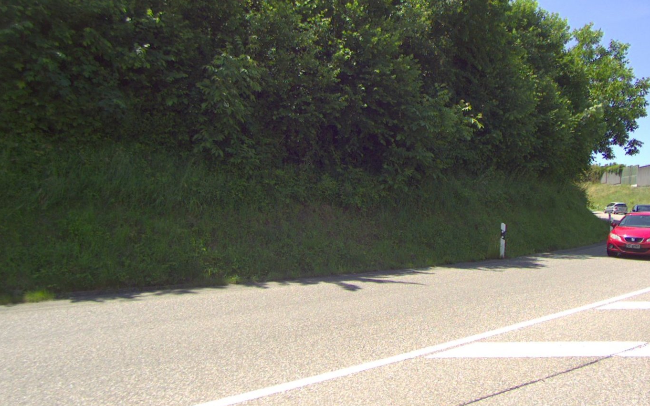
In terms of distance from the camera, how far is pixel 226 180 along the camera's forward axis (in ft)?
36.3

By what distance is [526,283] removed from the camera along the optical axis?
8.75m

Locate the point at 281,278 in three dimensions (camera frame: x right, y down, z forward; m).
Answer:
(-0.83, 1.38, 8.96)

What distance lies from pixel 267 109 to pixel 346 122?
254 centimetres

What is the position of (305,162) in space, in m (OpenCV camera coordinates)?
(-0.55, -1.06, 12.93)

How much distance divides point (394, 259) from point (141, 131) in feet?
22.7

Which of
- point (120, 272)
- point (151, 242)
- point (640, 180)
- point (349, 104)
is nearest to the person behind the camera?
point (120, 272)

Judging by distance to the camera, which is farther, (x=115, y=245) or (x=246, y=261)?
(x=246, y=261)

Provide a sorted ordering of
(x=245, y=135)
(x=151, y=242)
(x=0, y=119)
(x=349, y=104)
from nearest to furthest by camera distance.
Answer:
(x=151, y=242)
(x=0, y=119)
(x=245, y=135)
(x=349, y=104)

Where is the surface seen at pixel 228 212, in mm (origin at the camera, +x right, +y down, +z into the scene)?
(-2196, 204, 10629)

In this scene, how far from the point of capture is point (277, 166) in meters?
12.7

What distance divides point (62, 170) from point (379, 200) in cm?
842

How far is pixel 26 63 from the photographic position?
9.19m

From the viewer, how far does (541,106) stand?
23798 millimetres

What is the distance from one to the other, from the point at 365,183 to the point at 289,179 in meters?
2.58

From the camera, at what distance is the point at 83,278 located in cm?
774

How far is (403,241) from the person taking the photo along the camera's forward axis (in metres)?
13.2

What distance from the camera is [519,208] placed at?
19.8 meters

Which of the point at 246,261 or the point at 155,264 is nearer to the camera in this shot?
the point at 155,264

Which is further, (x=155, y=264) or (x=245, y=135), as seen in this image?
(x=245, y=135)

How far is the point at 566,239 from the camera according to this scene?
63.7 ft

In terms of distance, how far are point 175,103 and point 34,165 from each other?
3.51 metres

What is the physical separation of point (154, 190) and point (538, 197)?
1782 centimetres
